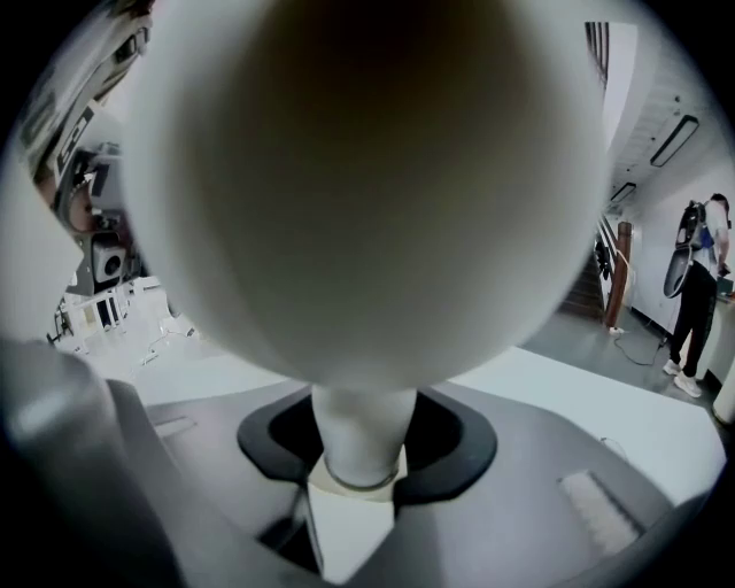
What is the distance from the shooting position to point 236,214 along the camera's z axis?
0.159 feet

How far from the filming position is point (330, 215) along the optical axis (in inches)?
1.92

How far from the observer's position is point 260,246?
0.164ft

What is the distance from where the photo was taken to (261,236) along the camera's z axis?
0.05 m

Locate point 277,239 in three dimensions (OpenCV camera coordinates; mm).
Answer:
(-30, -16, 50)

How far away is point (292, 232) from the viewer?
0.162 ft

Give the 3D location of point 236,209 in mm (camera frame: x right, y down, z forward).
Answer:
(-47, -28, 48)

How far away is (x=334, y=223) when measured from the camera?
4.9 cm

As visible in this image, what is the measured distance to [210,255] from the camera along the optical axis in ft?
0.16

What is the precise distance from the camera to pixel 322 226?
4.9 cm

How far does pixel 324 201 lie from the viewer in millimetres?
48

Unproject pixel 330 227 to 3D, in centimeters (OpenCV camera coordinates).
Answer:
(-1.2, -1.9, 4.9)
